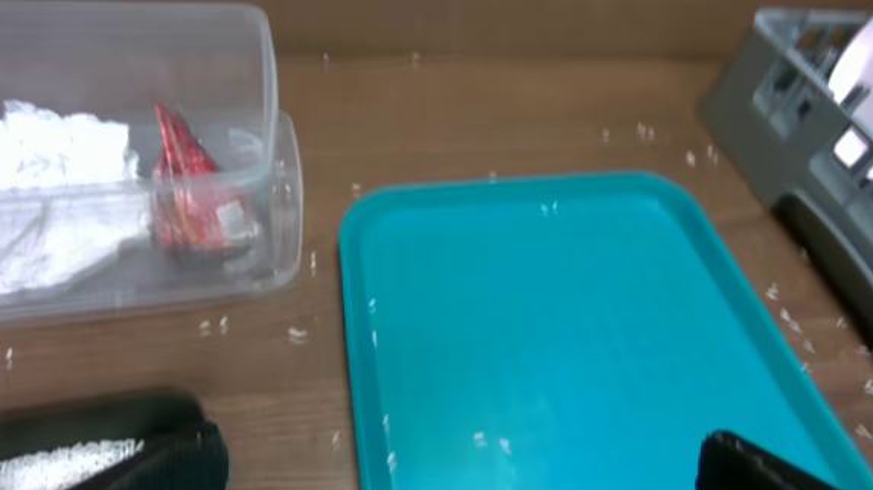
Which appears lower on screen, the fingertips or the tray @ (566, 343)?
the fingertips
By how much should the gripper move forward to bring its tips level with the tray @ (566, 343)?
22.0 cm
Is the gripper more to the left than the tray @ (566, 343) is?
yes
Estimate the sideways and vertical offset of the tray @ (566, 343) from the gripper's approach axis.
right 7.1 cm / down 12.3 cm
